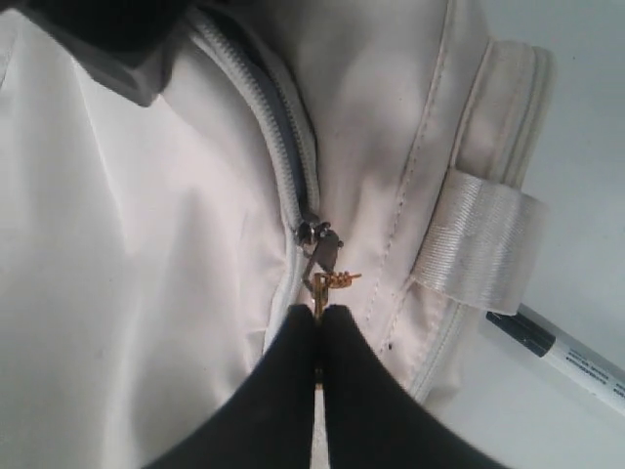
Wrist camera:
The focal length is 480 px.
Along the optical axis, what's the offset from the spot at pixel (286,424) to the spot at pixel (563,374), in mm?
196 millimeters

How far off is the spot at pixel (597,422) from whoever took this picture, in mm?
260 millimeters

Who's closer to the camera, the spot at pixel (617,366) or the spot at pixel (404,43)?
the spot at pixel (404,43)

Depth reading at the spot at pixel (510,289), in mm?
189 millimeters

Estimate depth: the spot at pixel (568,262). Report lengths in mm.
269 millimeters

